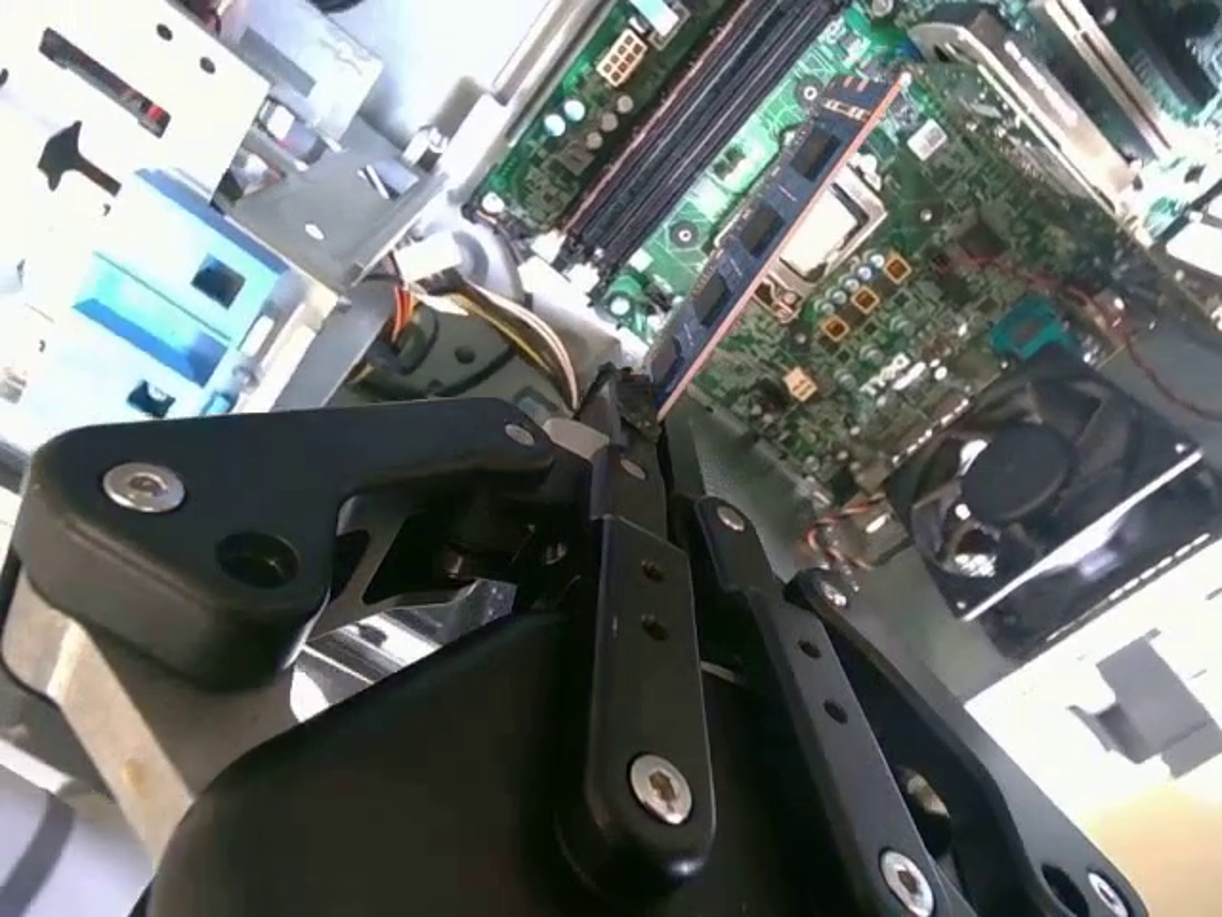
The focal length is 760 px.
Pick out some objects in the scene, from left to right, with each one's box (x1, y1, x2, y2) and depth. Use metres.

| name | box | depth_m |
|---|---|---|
| green motherboard | [483, 0, 1216, 502] | 0.338 |
| black cooling fan | [888, 348, 1218, 632] | 0.264 |

